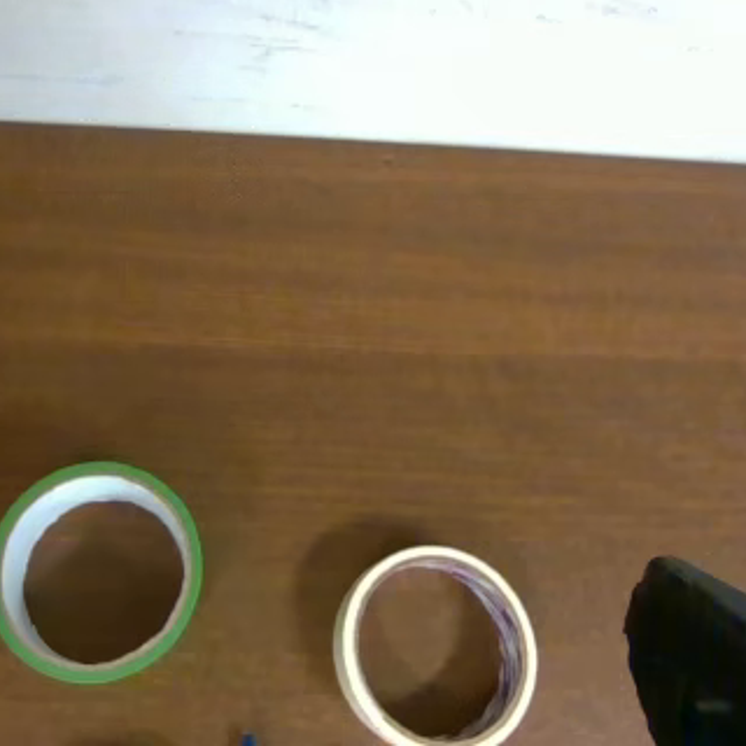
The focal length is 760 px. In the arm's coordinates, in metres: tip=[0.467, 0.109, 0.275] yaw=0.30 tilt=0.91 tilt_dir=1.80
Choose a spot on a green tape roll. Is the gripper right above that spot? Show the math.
Green tape roll: pixel (96, 481)
Going straight down, the gripper lands at: (206, 668)
Offset right in the image ≈ -0.053 m
Offset up in the image ≈ 0.074 m
Image right, in the arm's axes = (cos(yaw), sin(yaw)) = (cos(0.30), sin(0.30)) = (0.955, 0.296)
Image up, in the arm's axes = (-sin(yaw), cos(yaw)) = (-0.296, 0.955)
Move = offset right × image right + offset up × image up = -0.053 × (0.955, 0.296) + 0.074 × (-0.296, 0.955) = (-0.073, 0.055) m
New position = tip + move = (0.467, 0.109) + (-0.073, 0.055) = (0.394, 0.164) m
Length of the move = √((-0.073)² + 0.055²) = 0.091 m
Lined up (within 0.02 m)? 0.091 ≥ 0.02, so no
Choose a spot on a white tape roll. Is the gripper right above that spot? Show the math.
White tape roll: pixel (523, 637)
Going straight down, the gripper lands at: (206, 668)
Offset right in the image ≈ 0.144 m
Offset up in the image ≈ 0.013 m
Image right, in the arm's axes = (cos(yaw), sin(yaw)) = (cos(0.30), sin(0.30)) = (0.955, 0.296)
Image up, in the arm's axes = (-sin(yaw), cos(yaw)) = (-0.296, 0.955)
Move = offset right × image right + offset up × image up = 0.144 × (0.955, 0.296) + 0.013 × (-0.296, 0.955) = (0.134, 0.055) m
New position = tip + move = (0.467, 0.109) + (0.134, 0.055) = (0.601, 0.164) m
Length of the move = √(0.134² + 0.055²) = 0.145 m
Lined up (within 0.02 m)? 0.145 ≥ 0.02, so no
